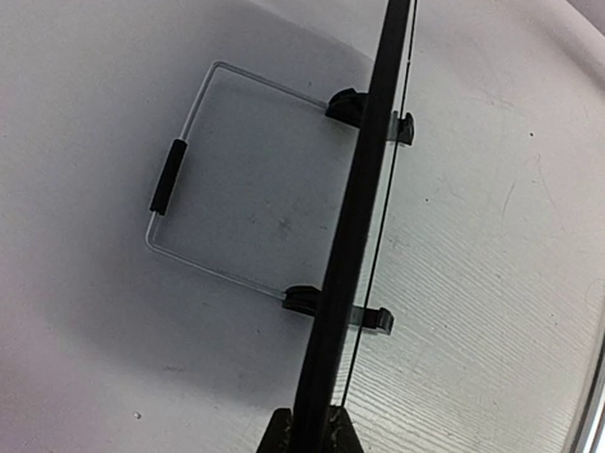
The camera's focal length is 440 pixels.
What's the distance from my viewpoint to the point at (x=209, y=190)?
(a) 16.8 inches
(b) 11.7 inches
(b)

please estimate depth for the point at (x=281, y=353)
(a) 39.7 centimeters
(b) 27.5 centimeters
(b)

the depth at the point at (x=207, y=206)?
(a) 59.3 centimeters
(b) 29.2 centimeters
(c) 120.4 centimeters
(b)

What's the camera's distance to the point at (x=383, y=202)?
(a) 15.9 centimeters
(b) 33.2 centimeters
(b)

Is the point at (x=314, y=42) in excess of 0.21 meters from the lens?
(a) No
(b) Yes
(b)

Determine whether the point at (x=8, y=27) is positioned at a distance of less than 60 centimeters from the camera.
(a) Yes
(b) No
(a)

